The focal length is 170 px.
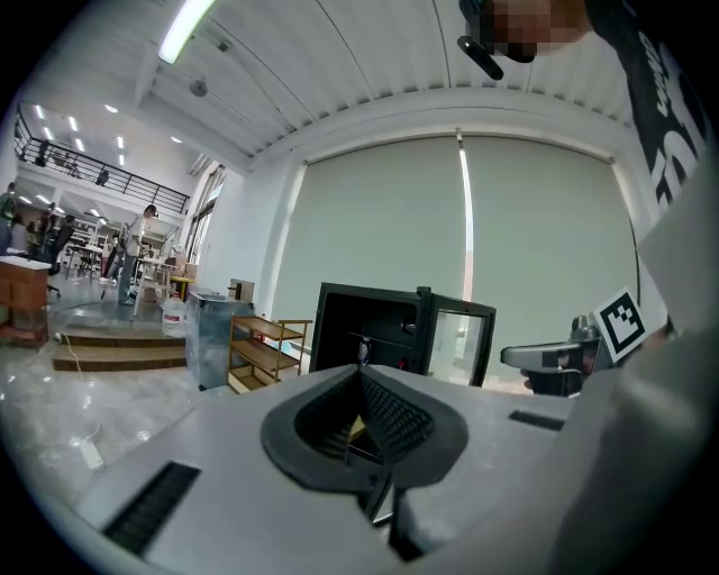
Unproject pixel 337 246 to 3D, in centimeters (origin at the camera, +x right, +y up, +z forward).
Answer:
(-18.2, 34.0, 149.5)

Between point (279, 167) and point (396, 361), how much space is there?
2484 millimetres

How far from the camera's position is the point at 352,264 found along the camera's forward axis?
55.29 inches

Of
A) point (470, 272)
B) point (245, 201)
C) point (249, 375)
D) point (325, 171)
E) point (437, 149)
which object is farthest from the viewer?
point (245, 201)

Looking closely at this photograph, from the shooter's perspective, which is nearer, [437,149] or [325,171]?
[437,149]

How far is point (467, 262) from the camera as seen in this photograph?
1041 millimetres

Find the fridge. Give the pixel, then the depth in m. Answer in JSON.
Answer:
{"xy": [371, 326], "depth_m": 0.816}

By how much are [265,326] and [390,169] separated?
1.789 meters

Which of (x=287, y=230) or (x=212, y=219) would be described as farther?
(x=212, y=219)

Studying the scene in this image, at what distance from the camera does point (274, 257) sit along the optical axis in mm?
1708

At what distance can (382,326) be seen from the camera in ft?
2.607

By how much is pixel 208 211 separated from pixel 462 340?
6008 mm

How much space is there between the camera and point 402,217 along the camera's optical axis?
4.208 ft

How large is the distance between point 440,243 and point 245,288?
1893 mm

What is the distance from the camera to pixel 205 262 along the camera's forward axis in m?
2.431

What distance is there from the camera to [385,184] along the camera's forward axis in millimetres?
1394

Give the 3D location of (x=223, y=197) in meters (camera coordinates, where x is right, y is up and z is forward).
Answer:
(-2.608, 1.690, 2.548)

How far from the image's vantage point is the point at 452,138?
1.185 meters
